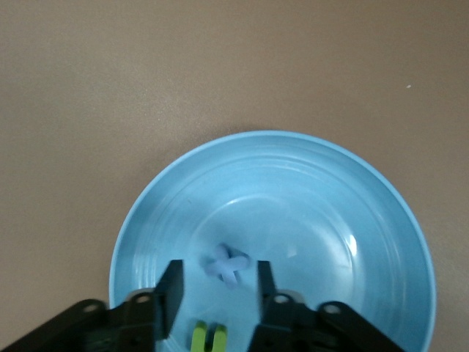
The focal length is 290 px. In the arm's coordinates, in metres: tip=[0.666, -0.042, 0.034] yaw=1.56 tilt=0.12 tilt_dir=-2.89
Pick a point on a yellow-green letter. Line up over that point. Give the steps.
Yellow-green letter: pixel (198, 340)
Going straight down, the gripper lands at: (223, 271)
Error right in the picture ≈ -0.018 m
Error up in the picture ≈ -0.046 m
Picture right, in the arm's axes = (cos(yaw), sin(yaw)) = (cos(1.56), sin(1.56)) = (0.011, 1.000)
Picture up, in the arm's axes = (-sin(yaw), cos(yaw)) = (-1.000, 0.011)
Move = error right × picture right + error up × picture up = -0.018 × (0.011, 1.000) + (-0.046) × (-1.000, 0.011) = (0.046, -0.019) m
New position = tip + move = (0.666, -0.042) + (0.046, -0.019) = (0.712, -0.061) m
Distance to move = √(0.046² + (-0.019)²) = 0.050 m
Lined up to begin with (within 0.02 m)? 0.050 ≥ 0.02, so no
